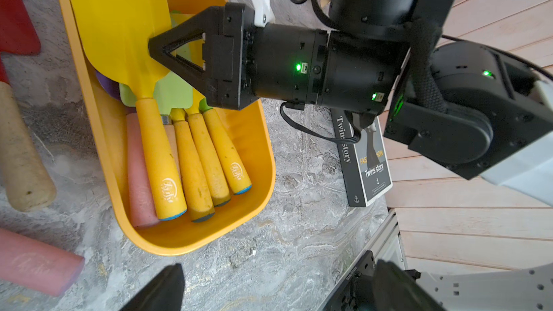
the yellow shovel near (x=116, y=6) lateral offset from the jaws (millimeters; count right as positive):
-123
the storage box near (x=178, y=244) fingertip range (millimeters):
127
up-down alignment to the yellow shovel near (x=116, y=6), tool frame (millimeters; count up as positive):
97
jaw tips to the yellow shovel near (x=116, y=6) forward along the tool axis (millimeters):
135
